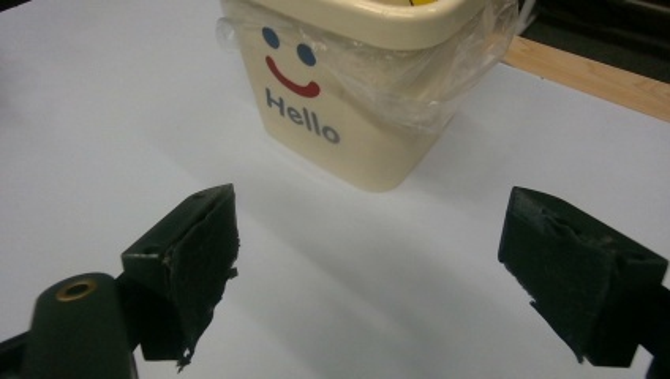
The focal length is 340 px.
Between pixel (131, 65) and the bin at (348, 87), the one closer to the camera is the bin at (348, 87).
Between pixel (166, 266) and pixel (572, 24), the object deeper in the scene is pixel (572, 24).
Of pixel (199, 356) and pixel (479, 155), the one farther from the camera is pixel (479, 155).
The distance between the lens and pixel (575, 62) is 39.6 centimeters.
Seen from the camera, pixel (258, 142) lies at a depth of 30.4 centimeters.
